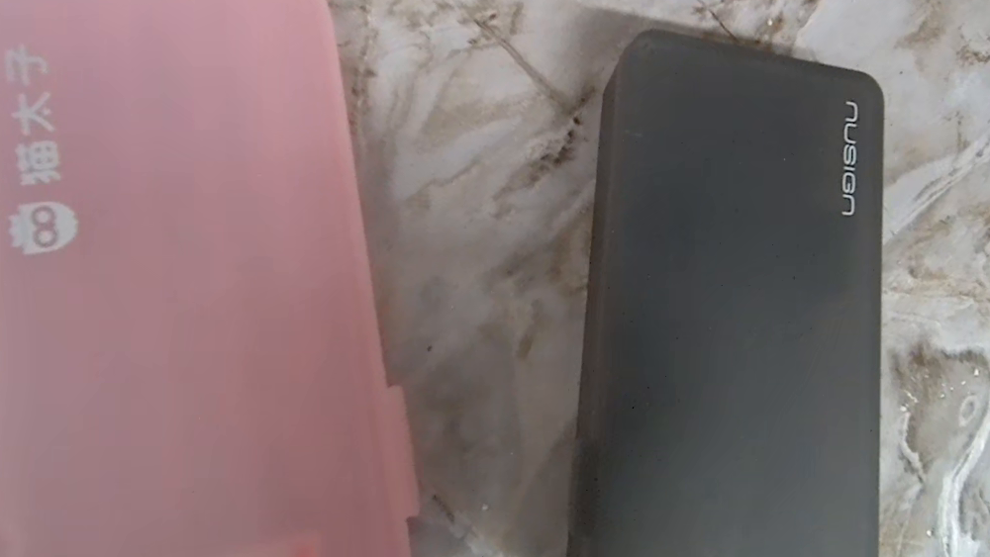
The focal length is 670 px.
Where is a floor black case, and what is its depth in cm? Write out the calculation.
Pixel: (737, 343)
Opposite edges: (577, 419), (880, 423)
Apparent span = √((880 - 577)² + (423 - 419)²) = 303 px
Real span ≈ 7.0 cm
Depth = focal length · real span / apparent span = 670 · 7.0 / 303 = 15.5 cm
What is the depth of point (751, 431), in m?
0.147
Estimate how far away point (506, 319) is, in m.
0.162
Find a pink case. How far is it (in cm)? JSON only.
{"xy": [148, 290], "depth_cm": 12.7}
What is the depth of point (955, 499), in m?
0.186
